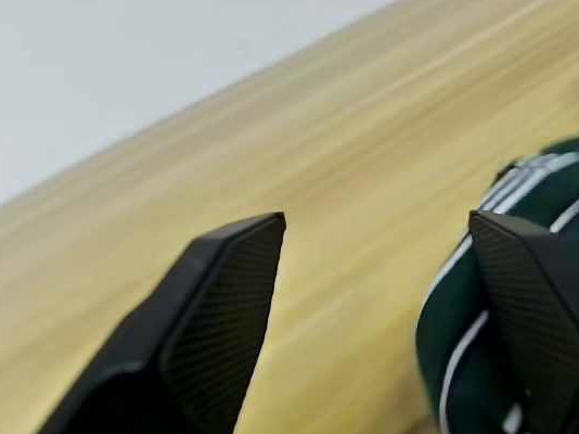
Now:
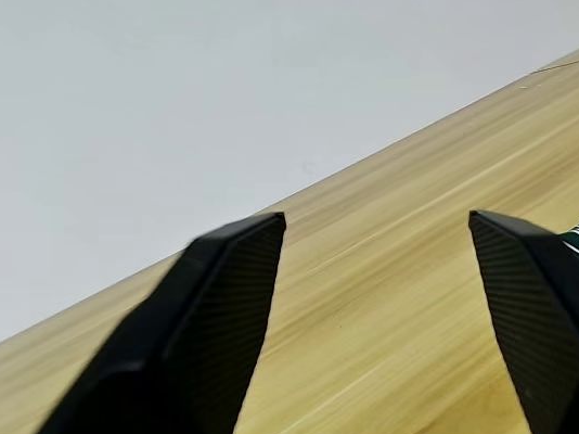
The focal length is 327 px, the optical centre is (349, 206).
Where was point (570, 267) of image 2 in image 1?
on the gripper
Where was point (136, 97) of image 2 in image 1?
out of view
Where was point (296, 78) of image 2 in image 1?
out of view
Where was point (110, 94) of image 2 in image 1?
out of view
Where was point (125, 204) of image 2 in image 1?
out of view
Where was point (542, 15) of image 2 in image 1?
out of view
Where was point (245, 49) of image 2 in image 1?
out of view
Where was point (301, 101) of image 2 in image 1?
out of view
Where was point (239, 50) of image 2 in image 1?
out of view
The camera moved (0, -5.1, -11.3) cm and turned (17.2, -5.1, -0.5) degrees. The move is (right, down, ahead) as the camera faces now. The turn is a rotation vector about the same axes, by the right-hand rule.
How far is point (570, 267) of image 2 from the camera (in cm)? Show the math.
Match in image 1: it moves with the camera, so can't triangulate
Estimated depth ≈ 6.3 cm
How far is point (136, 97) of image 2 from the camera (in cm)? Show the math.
Match in image 1: out of view, so can't triangulate
Estimated depth ≈ 49.0 cm
